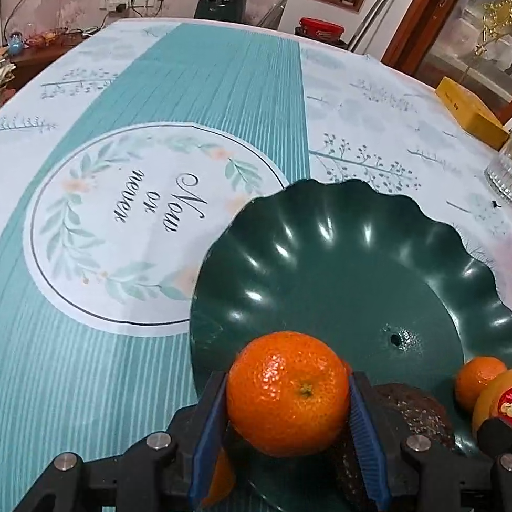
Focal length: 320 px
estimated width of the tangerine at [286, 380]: 0.042 meters
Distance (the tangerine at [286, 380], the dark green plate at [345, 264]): 0.134 meters
